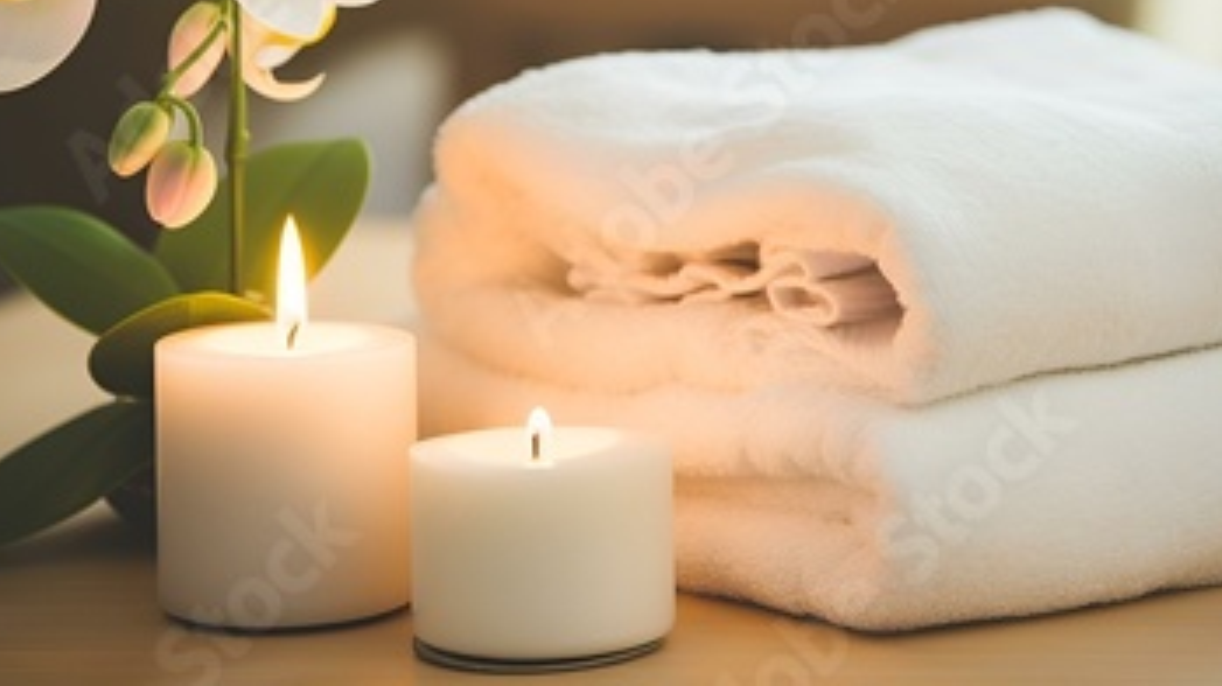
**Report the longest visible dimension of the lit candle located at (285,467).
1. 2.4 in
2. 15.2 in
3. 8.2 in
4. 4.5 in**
4

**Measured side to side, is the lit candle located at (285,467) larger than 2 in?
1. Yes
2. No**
1

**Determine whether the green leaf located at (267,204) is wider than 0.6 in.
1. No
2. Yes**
2

